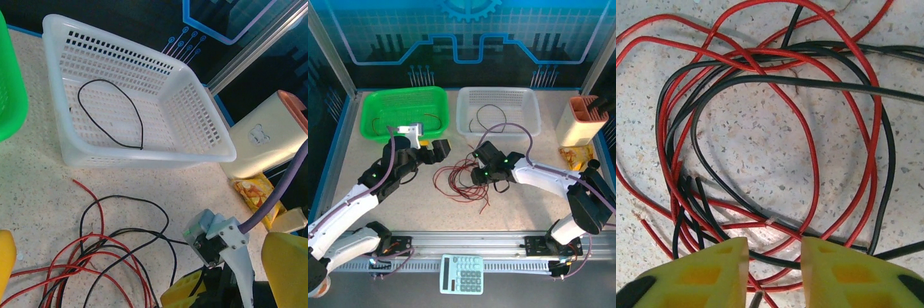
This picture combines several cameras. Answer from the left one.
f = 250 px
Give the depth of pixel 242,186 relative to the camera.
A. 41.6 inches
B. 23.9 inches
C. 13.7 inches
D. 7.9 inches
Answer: B
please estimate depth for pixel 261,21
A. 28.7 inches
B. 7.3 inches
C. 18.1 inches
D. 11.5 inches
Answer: A
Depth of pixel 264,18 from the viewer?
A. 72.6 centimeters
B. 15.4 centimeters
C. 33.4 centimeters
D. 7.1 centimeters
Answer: A
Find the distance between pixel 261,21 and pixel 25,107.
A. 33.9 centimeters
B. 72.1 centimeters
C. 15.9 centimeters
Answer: B
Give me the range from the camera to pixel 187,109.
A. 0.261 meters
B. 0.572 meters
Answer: B
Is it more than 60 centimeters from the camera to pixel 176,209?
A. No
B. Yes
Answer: A
